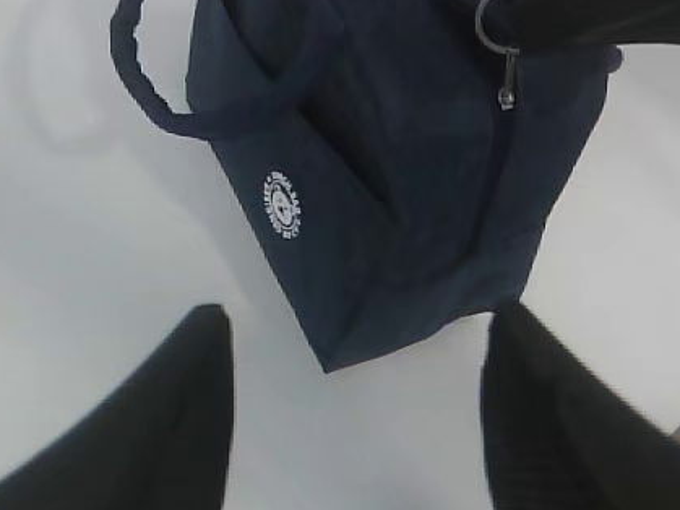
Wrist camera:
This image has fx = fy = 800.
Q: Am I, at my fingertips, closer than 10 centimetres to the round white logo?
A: no
